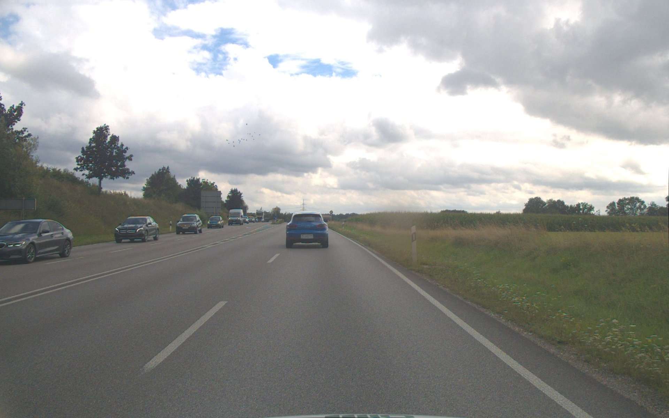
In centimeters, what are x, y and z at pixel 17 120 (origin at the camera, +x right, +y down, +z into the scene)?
(-2081, -526, 3629)

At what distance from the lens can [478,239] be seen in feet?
69.5

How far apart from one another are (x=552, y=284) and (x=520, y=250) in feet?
15.8

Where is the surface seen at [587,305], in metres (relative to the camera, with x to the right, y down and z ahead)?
(4.05, 1.55, 9.19)

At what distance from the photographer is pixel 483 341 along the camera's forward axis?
6.43 metres

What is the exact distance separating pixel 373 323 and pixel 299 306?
65.8 inches

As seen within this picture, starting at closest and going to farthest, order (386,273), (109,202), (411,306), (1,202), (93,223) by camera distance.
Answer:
(411,306) → (386,273) → (1,202) → (93,223) → (109,202)

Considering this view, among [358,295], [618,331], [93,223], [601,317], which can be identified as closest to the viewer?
[618,331]

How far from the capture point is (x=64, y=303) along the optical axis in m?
9.72

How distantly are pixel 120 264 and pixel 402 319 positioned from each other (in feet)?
42.2

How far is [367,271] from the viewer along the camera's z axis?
14.1 m

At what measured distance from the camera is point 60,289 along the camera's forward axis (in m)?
11.8

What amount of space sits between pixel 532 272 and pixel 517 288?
70.6 inches

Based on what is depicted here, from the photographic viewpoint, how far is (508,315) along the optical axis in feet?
26.9

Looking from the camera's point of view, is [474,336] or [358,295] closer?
[474,336]

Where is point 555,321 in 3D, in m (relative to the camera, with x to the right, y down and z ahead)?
(2.99, 1.53, 7.80)

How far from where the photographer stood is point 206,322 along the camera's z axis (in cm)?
776

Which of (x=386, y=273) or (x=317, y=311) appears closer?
(x=317, y=311)

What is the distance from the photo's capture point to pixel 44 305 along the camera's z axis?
957 centimetres

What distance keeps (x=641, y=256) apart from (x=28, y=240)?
18523 mm

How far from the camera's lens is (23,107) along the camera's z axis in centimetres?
3766

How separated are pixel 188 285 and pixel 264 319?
174 inches
